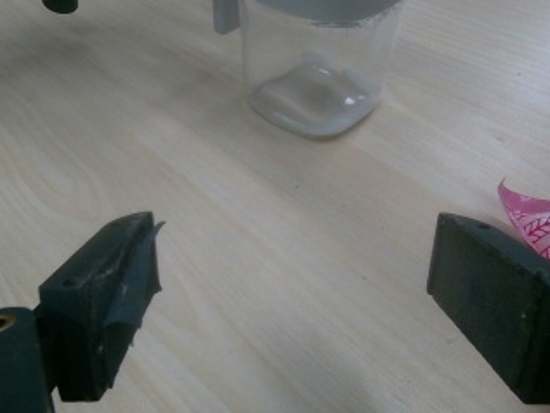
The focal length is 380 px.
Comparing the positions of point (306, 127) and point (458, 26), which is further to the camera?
point (458, 26)

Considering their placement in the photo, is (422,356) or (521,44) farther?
(521,44)

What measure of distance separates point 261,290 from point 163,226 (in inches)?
2.29

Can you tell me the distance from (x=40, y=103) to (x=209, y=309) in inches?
7.33

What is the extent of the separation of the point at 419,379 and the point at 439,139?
13.5 cm

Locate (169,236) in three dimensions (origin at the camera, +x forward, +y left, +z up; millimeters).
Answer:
(177, 50, -14)

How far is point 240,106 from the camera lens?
23.7 centimetres

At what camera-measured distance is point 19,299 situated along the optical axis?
0.511 ft

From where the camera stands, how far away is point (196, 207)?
0.188m

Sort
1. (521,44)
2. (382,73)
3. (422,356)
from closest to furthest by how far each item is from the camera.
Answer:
(422,356) < (382,73) < (521,44)

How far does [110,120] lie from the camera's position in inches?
8.96

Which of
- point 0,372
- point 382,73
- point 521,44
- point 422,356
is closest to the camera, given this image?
point 0,372

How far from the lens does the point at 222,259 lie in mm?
170

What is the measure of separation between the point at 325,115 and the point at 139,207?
0.119 meters

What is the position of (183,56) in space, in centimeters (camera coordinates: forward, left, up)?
(27.3, 6.8, 11.0)

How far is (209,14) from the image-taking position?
1.024 feet

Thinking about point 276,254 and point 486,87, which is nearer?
point 276,254

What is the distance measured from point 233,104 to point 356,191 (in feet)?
0.322

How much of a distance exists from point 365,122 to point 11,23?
30.3 centimetres

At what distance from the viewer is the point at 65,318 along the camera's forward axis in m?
0.060

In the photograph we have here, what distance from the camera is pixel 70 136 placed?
8.60 inches

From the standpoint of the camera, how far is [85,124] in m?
0.225

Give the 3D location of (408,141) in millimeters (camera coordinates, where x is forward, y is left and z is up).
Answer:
(219, -76, 37)
